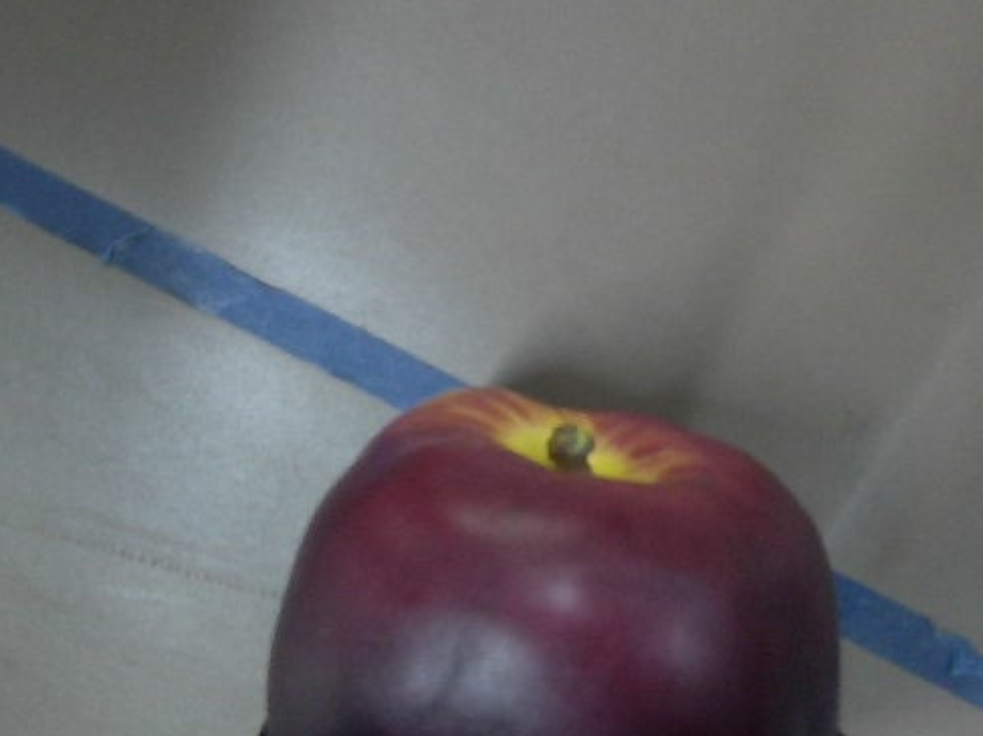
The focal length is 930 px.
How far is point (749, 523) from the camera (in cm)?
11.7
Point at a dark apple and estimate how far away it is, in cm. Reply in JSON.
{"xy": [552, 674], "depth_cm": 10.4}
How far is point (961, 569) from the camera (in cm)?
15.4
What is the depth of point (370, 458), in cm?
12.9
